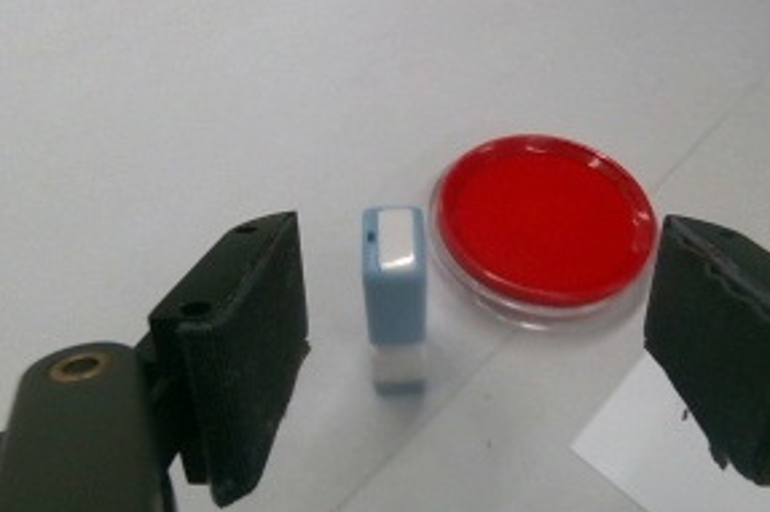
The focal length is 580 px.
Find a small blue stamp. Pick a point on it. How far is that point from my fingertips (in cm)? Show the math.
Where the fingertips would meet: pixel (465, 286), depth: about 10.8 cm
Small blue stamp: pixel (393, 296), depth: about 15.1 cm
Ahead = object depth - fingertip depth = 15.1 - 10.8 = 4.3 cm
Right of the fingertips: about -1.7 cm
Down from the fingertips: about 0.1 cm
Straight-line distance = sqrt(ahead^2 + right^2 + down^2) = sqrt(4.3^2 + (-1.7)^2 + 0.1^2) = 4.6 cm
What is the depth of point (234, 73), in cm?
25.1
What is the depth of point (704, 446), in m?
0.173
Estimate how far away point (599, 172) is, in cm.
21.4
